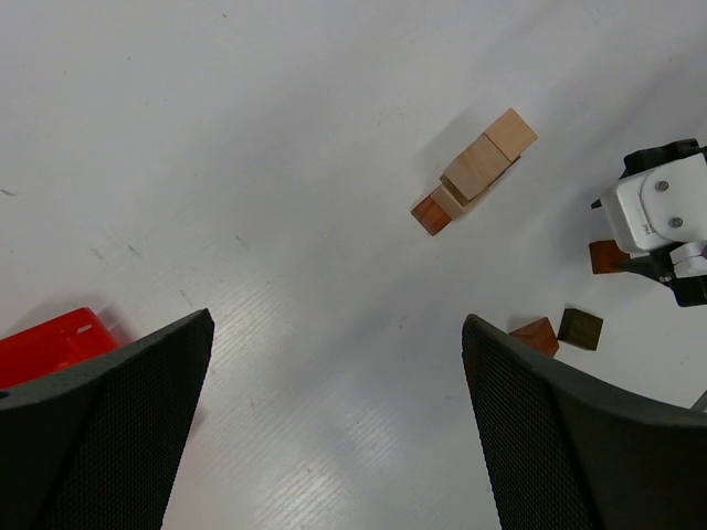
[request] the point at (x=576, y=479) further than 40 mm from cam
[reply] yes
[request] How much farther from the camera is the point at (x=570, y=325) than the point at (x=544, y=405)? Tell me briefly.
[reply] Around 291 mm deeper.
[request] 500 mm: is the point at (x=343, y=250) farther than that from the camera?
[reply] no
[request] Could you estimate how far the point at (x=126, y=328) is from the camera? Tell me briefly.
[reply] About 347 mm.
